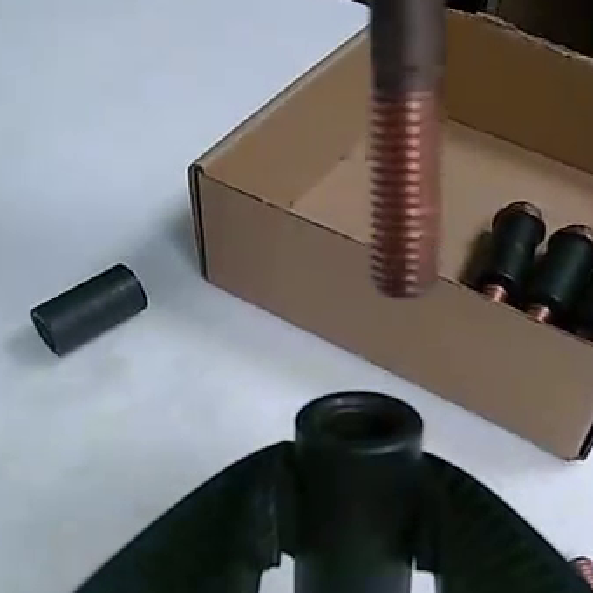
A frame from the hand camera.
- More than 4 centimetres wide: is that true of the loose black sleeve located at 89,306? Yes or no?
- No.
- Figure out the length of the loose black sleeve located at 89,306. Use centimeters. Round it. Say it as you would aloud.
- Four centimetres.
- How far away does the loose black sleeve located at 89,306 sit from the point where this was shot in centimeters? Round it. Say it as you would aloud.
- Twenty-six centimetres.
